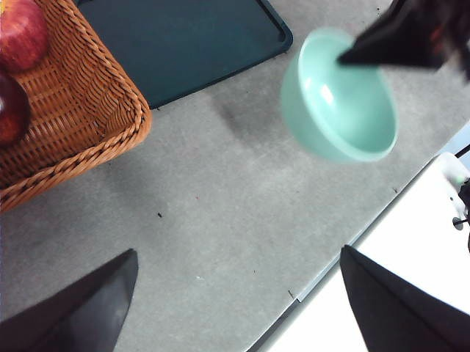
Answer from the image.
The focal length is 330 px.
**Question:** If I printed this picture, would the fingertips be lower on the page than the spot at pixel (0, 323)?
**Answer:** No.

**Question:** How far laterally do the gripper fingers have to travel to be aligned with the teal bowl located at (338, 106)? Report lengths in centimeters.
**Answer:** For the teal bowl located at (338, 106): 11.2 centimeters to the right.

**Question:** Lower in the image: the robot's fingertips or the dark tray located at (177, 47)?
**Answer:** In the image, the robot's fingertips appear lower than the dark tray located at (177, 47).

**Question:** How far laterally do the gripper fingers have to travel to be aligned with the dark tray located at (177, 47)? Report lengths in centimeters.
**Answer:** For the dark tray located at (177, 47): 7.9 centimeters to the left.

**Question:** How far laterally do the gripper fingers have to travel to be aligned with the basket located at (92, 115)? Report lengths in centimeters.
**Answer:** For the basket located at (92, 115): 14.8 centimeters to the left.

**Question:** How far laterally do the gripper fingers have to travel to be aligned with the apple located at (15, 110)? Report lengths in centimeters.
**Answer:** For the apple located at (15, 110): 17.8 centimeters to the left.

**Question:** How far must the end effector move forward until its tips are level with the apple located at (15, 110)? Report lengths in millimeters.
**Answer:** 160 millimeters or so.

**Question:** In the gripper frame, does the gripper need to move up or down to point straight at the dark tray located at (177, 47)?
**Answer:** In the gripper frame, pointing straight at the dark tray located at (177, 47) requires the gripper to move up.

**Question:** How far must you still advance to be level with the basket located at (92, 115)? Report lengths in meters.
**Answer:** 0.228 meters forward.

